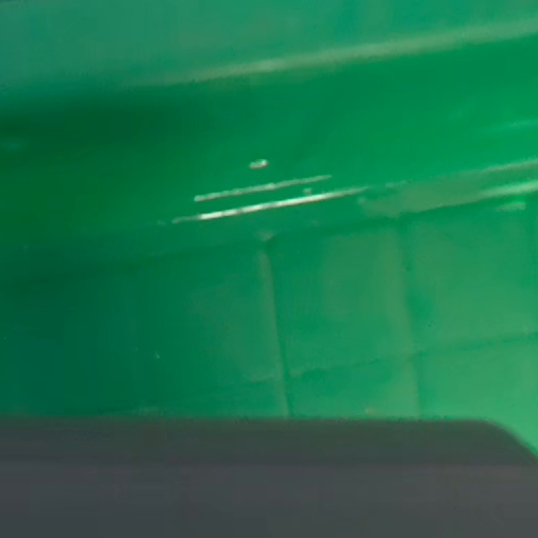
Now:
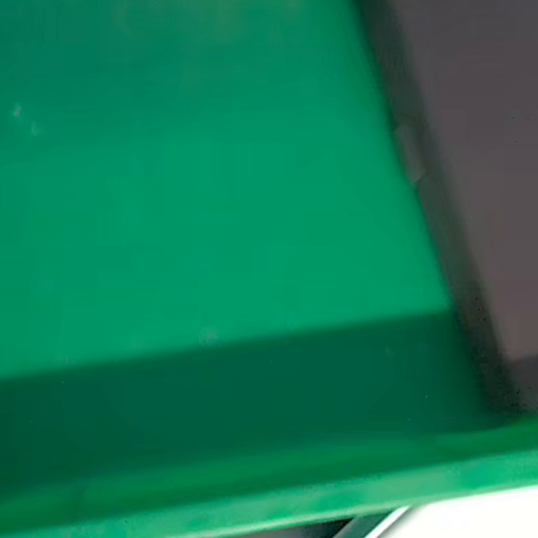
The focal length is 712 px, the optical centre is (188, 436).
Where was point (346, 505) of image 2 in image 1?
out of view
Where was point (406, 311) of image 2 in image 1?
out of view
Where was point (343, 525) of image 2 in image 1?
out of view
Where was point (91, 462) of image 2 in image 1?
out of view
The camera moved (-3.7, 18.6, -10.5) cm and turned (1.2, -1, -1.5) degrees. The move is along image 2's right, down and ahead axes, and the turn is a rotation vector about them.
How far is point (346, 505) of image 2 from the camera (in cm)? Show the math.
In image 1: out of view, so can't triangulate
Estimated depth ≈ 21.8 cm
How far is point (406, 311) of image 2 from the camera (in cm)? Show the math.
In image 1: out of view, so can't triangulate
Estimated depth ≈ 26.6 cm
